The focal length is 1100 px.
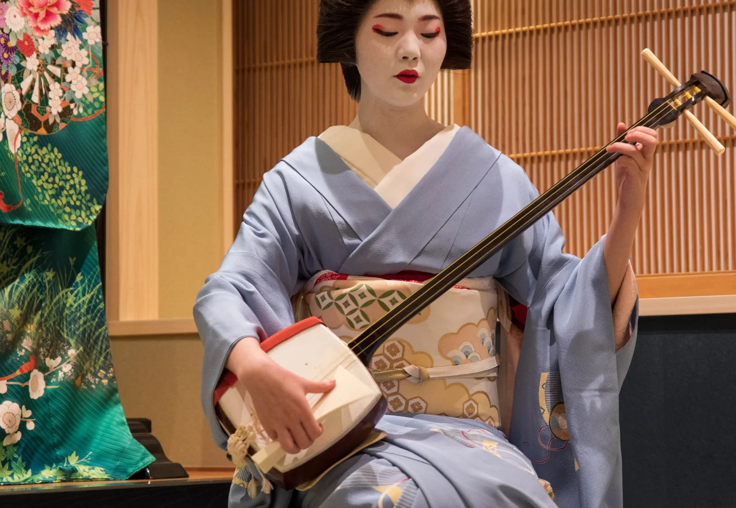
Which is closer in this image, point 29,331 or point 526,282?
point 526,282

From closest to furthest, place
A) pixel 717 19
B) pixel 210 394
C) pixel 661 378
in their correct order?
pixel 210 394, pixel 661 378, pixel 717 19

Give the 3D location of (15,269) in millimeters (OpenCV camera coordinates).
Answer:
(-986, 44, 3157)

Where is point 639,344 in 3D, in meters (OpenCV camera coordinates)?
(0.79, 0.26, 3.15)

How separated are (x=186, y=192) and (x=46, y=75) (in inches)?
55.9

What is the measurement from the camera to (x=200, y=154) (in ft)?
15.6

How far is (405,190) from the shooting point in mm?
2364

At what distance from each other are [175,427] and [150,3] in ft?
5.58

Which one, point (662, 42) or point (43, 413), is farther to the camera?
point (662, 42)

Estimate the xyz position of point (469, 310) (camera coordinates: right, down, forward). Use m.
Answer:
(0.21, 0.12, 2.29)

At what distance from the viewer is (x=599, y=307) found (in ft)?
7.34

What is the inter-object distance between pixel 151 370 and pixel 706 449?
2080 mm

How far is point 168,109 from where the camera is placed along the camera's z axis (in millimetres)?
4614

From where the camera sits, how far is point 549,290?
2363 millimetres

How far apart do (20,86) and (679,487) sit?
2190mm

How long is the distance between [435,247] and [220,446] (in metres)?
0.59

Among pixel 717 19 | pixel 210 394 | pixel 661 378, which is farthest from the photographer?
pixel 717 19

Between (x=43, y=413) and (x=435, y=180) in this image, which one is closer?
(x=435, y=180)

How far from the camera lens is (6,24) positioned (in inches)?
126

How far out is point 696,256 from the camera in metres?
4.17

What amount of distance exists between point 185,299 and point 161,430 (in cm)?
67

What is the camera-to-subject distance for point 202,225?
15.6 ft

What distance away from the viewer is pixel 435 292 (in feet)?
6.97
